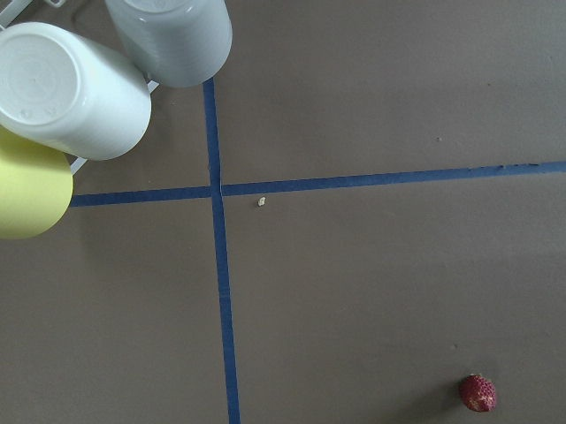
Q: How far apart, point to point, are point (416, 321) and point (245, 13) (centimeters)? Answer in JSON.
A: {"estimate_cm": 31.5}
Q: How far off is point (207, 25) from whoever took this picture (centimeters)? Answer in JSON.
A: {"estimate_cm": 23.6}
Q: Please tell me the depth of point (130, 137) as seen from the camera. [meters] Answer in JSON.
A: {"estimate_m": 0.263}
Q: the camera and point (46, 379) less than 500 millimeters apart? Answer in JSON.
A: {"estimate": true}
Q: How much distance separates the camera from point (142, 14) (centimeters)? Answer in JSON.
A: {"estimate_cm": 21.2}
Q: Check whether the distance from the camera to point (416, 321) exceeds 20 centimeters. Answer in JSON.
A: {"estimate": true}
